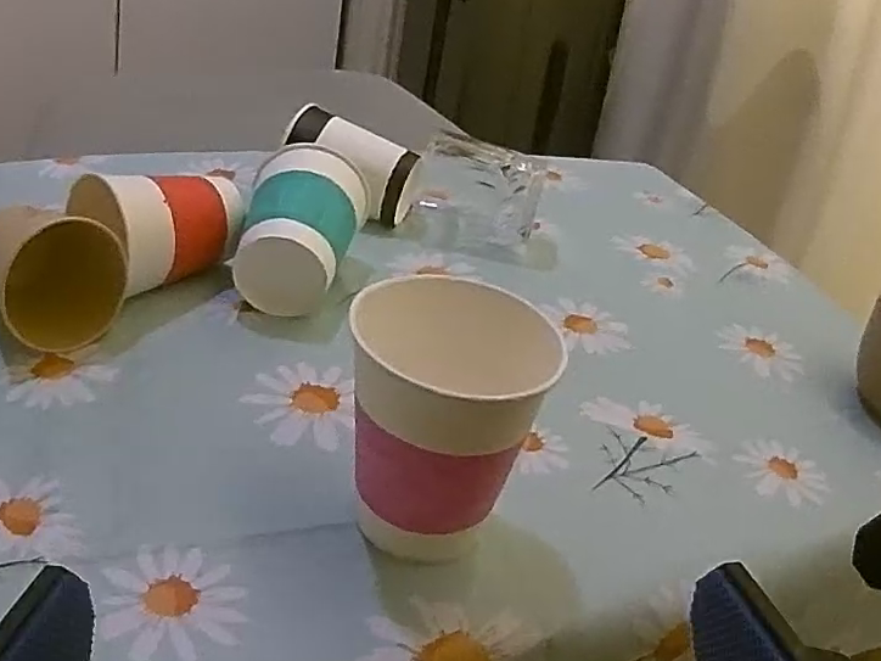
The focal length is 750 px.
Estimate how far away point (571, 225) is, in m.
0.59
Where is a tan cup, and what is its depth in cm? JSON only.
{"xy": [59, 272], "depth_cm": 36.4}
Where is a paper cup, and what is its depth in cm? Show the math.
Location: (456, 365)
Edge pixels: (455, 277), (466, 551)
Span in the image = sqrt((466 - 455)^2 + (551 - 277)^2) = 274 px
Real span ≈ 10.4 cm
Depth = focal length * real span / span in the image = 750 * 10.4 / 274 = 28.5 cm
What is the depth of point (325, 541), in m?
0.29
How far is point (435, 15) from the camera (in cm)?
129.2
